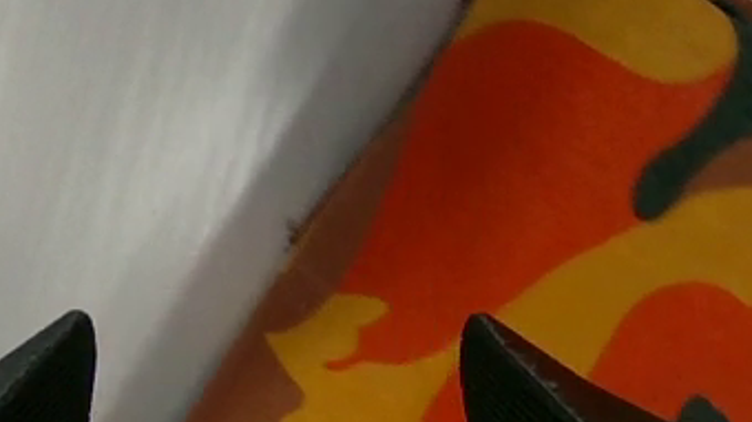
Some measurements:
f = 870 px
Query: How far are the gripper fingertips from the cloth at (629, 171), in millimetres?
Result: ~96 mm
